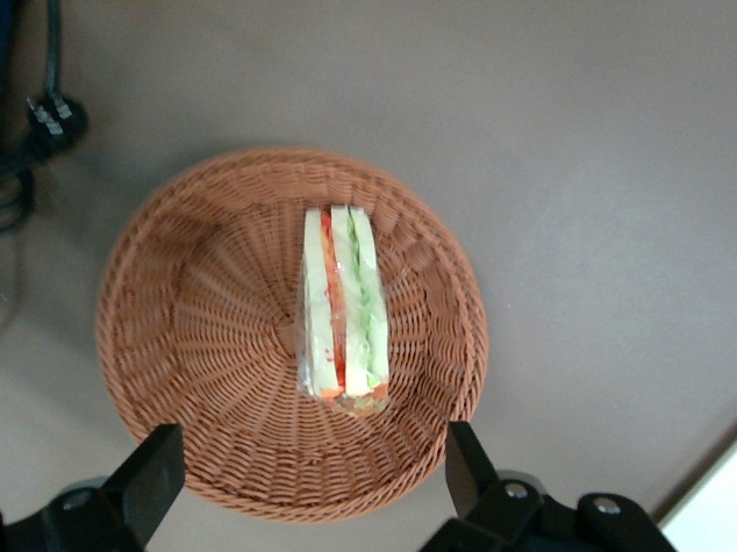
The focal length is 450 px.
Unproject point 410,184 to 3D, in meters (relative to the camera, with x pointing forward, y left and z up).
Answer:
(0.362, -0.034, 0.073)

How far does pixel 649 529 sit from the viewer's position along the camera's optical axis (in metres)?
0.09

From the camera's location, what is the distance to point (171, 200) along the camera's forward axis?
31.8 cm

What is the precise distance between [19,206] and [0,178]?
24 millimetres

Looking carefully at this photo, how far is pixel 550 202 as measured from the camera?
0.36 m

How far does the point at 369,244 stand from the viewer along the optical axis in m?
0.32

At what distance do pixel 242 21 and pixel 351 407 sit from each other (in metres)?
0.30

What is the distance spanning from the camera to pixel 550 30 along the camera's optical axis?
338 mm

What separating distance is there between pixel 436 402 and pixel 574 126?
0.24 meters

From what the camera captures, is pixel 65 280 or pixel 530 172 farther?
pixel 65 280

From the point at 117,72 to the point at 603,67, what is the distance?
378 mm

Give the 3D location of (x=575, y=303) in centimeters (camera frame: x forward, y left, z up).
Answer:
(37.2, -17.3, -2.3)

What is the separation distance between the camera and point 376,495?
351mm

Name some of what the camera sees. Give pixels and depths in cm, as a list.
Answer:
- sandwich (343, 312): 28.0 cm
- basket (206, 334): 37.9 cm

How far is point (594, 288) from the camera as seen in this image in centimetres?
36.9

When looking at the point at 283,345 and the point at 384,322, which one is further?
the point at 283,345

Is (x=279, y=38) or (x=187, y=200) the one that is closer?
(x=187, y=200)

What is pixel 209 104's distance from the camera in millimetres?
359
